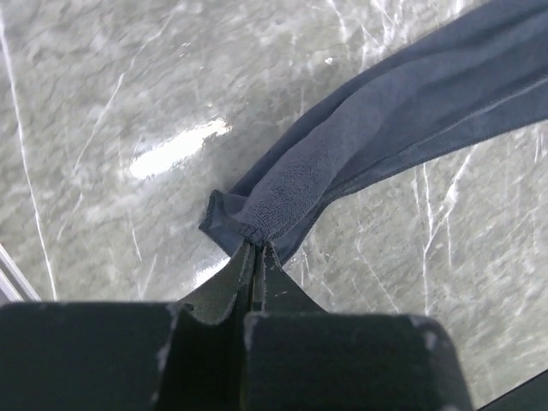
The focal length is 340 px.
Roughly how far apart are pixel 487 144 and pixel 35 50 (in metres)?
0.41

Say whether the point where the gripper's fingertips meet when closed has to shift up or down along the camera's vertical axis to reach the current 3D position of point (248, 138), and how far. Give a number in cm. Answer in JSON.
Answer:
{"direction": "up", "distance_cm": 7.9}

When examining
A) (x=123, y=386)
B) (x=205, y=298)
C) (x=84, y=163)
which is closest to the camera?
(x=123, y=386)

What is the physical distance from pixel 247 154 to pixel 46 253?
195 mm

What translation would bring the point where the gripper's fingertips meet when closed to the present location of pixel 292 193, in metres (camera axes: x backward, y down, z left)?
(-0.036, -0.026, -0.017)

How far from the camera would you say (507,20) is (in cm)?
30.5

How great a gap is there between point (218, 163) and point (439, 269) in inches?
9.97

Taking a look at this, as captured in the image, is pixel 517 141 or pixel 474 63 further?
pixel 517 141

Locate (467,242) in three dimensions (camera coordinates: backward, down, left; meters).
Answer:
(-0.352, 0.037, -0.205)

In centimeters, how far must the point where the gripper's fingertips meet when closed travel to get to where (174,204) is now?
17.0

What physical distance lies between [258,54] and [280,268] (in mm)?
234

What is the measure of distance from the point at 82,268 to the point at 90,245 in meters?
0.02

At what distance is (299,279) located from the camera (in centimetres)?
32.9

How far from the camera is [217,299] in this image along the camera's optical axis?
83 mm

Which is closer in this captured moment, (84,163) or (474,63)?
(84,163)

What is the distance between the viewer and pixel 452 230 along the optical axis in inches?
13.64

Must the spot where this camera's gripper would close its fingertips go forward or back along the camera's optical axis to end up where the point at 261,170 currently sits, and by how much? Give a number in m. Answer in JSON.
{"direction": "forward", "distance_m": 0.149}

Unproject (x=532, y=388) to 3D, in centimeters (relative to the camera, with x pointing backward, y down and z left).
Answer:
(-39.9, 21.7, -31.1)

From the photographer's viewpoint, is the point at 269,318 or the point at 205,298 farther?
the point at 205,298

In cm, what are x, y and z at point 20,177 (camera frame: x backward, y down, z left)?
(-27.4, -2.5, 20.9)

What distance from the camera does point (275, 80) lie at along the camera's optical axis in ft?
0.96

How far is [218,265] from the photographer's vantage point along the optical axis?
0.31 meters

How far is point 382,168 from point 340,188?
1.77 inches

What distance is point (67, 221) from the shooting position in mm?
286

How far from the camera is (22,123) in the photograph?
0.27 m

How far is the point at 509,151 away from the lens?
34.0cm

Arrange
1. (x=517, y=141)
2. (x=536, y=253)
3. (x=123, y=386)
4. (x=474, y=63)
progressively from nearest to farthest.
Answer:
(x=123, y=386), (x=474, y=63), (x=517, y=141), (x=536, y=253)
